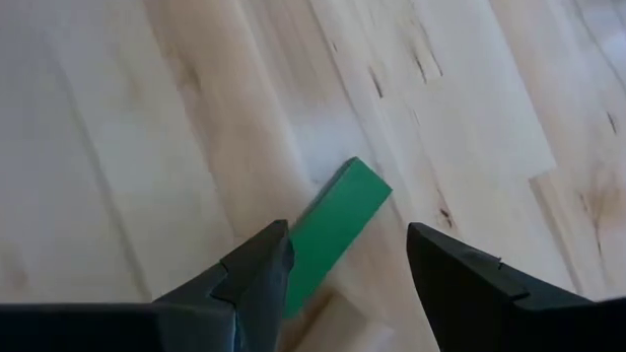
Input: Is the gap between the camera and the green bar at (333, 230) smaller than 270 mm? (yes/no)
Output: Yes.
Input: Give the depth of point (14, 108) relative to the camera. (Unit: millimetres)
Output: 150 mm.
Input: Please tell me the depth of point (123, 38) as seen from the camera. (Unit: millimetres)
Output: 158 mm.
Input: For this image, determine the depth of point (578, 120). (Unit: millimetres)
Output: 182 mm.
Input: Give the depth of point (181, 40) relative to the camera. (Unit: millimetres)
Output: 161 mm.
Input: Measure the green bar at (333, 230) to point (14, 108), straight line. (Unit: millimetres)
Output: 153 mm.
